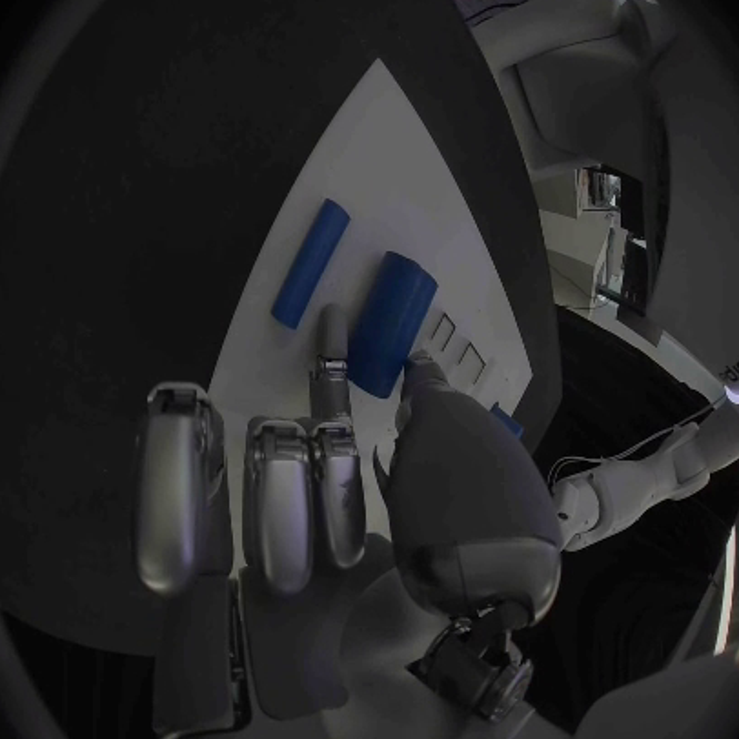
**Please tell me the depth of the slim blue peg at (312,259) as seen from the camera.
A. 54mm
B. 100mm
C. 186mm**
B. 100mm

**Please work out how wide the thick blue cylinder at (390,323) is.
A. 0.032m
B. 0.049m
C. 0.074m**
A. 0.032m

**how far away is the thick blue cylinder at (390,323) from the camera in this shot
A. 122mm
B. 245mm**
A. 122mm

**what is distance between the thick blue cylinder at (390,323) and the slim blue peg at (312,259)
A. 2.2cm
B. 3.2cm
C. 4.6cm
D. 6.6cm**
C. 4.6cm

